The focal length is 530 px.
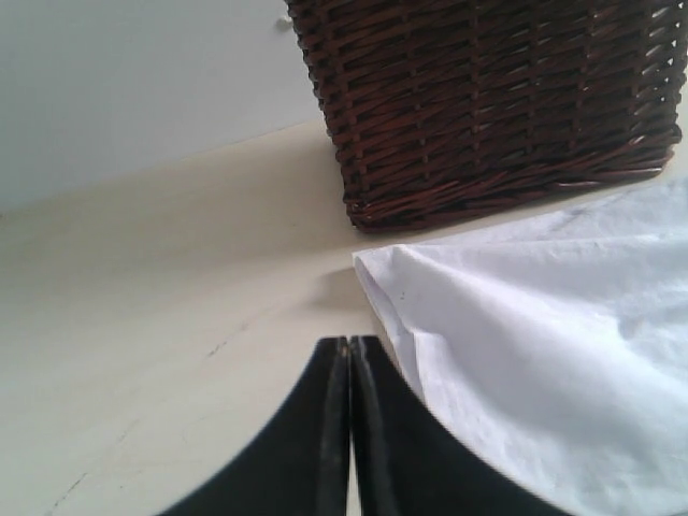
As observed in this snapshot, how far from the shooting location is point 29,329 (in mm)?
437

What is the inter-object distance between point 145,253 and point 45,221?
173 mm

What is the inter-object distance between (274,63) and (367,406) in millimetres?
598

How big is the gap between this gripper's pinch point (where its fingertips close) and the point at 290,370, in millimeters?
236

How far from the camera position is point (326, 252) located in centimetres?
44.5

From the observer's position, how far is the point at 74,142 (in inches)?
24.26

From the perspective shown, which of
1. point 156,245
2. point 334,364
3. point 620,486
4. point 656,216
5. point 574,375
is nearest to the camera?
point 334,364

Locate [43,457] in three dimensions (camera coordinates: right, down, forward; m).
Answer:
(-0.183, 0.137, 0.328)

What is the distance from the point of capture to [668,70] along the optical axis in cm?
39.5

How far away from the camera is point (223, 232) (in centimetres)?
50.3

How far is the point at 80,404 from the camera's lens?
1.174 feet

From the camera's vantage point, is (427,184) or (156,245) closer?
(427,184)

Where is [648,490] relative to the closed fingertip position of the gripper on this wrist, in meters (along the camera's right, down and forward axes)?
(0.138, 0.085, 0.124)

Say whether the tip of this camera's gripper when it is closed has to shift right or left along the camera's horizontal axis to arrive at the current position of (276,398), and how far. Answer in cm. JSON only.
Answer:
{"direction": "left", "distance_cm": 4.2}

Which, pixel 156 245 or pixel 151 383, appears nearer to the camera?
pixel 151 383

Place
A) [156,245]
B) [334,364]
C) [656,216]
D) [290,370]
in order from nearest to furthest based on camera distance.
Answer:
[334,364], [290,370], [656,216], [156,245]

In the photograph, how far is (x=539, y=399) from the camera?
0.962 ft

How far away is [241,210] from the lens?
20.89 inches

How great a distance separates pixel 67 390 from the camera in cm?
37.2

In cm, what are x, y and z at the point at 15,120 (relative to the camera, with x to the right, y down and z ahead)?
(-35.9, -12.4, 58.7)

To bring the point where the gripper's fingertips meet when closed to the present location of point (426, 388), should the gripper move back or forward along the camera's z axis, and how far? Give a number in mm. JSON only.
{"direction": "forward", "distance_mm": 195}

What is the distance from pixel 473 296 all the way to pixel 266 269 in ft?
0.565

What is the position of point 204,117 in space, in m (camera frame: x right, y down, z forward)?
(-0.166, -0.141, 0.642)

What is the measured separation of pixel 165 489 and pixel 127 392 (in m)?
0.087

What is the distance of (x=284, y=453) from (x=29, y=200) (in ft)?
2.219

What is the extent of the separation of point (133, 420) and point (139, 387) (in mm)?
27

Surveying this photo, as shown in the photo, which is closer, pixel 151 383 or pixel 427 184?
pixel 151 383
